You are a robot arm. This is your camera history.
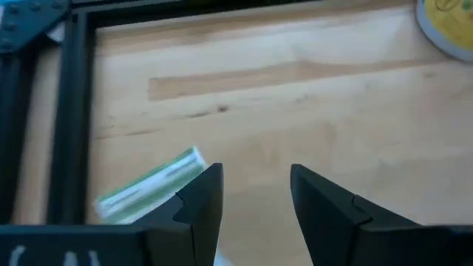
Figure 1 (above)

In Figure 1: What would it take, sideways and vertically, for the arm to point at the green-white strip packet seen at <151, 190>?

left 8.3 centimetres / down 5.6 centimetres

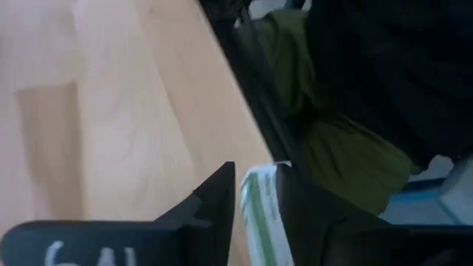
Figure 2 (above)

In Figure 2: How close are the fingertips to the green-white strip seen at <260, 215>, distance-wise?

6.2 centimetres

